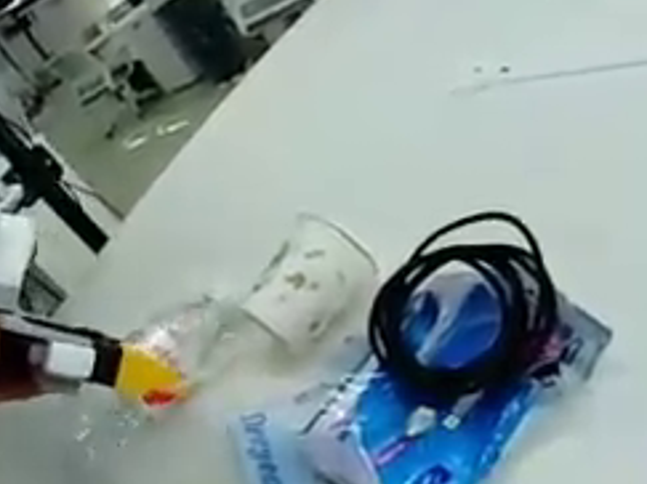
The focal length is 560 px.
Can you estimate how wide the paper cup at 323,269 actually is? Answer in millimeters.
Approx. 80 millimetres

Find the distance between the paper cup at 323,269 and the camera. Answer in millimeters.
Approx. 364 millimetres

